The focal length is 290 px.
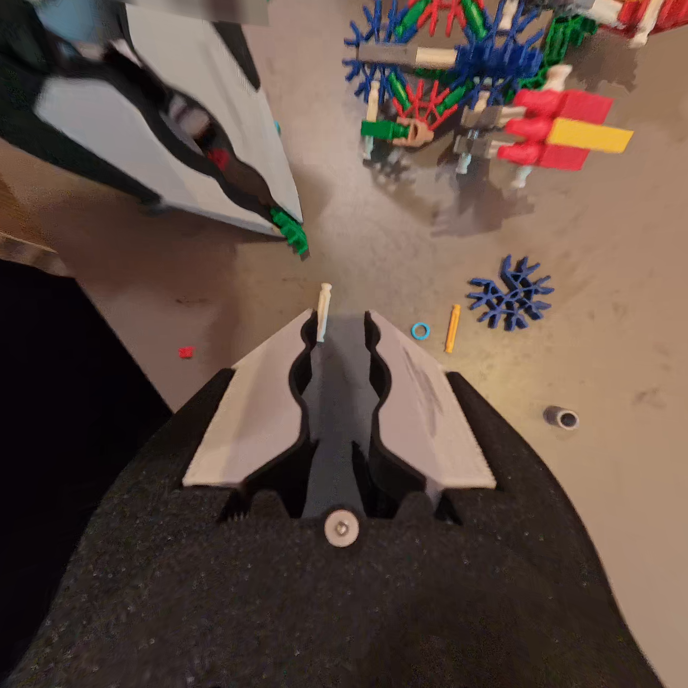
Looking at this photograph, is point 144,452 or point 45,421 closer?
point 144,452

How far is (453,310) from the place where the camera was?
0.497 feet

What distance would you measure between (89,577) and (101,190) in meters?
0.255

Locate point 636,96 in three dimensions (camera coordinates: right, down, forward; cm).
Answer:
(14.5, -12.3, 14.3)

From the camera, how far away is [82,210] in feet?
0.689

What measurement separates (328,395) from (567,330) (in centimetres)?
12.7

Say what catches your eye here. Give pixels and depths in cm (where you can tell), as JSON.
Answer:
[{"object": "grey tube", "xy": [562, 417], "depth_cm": 13.9}, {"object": "blue ring", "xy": [420, 330]}, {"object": "orange rod", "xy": [451, 327], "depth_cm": 15.0}, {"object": "blue snowflake connector", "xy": [510, 294], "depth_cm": 14.3}, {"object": "short white rod", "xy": [323, 309]}]

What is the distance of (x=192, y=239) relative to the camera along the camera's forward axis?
190mm

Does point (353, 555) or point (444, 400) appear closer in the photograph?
point (353, 555)

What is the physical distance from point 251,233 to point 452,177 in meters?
0.123

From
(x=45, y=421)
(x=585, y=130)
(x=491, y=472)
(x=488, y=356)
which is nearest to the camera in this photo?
(x=491, y=472)

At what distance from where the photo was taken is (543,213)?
148 millimetres

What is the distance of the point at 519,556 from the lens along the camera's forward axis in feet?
0.169

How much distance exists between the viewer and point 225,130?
11.6 centimetres

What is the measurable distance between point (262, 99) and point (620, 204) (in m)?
0.172

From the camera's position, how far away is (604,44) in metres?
0.147

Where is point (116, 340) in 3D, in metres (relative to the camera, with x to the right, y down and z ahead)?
(-0.165, -0.002, 0.210)

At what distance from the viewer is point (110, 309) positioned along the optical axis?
0.653 ft
